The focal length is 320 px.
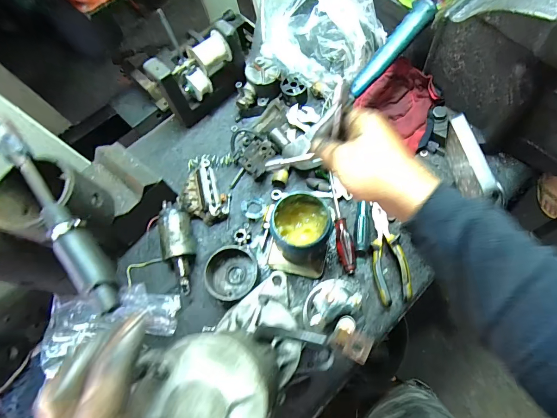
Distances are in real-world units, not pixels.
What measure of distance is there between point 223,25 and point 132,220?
366 millimetres

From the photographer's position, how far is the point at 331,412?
0.801 meters

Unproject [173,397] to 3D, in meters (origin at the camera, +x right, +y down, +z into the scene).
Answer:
(-0.059, 0.107, 0.186)

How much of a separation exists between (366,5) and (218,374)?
0.609 meters

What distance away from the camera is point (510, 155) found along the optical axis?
20.97 inches

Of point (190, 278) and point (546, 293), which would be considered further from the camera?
point (190, 278)

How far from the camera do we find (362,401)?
2.679 feet

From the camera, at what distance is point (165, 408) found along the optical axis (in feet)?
0.613

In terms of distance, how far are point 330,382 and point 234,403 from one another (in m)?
0.330

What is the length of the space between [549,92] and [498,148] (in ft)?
0.404

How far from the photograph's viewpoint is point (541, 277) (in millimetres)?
208

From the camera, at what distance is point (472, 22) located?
1.357ft

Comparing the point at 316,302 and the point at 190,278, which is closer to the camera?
the point at 316,302

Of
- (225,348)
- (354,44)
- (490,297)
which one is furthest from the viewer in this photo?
(354,44)

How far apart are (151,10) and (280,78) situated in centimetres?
197.7

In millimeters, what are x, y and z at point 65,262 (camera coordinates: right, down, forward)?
(-196, 50, 316)

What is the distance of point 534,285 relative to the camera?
0.207 m

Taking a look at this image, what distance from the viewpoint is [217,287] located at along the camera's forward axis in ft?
1.725

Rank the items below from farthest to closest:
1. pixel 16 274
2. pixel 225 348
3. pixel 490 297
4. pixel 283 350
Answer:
pixel 16 274 > pixel 283 350 > pixel 490 297 > pixel 225 348

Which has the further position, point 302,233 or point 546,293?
point 302,233

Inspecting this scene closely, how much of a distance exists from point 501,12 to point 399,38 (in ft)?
0.492

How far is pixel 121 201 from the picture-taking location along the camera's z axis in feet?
1.737

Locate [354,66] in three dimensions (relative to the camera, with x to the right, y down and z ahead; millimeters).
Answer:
(148, -274, 597)
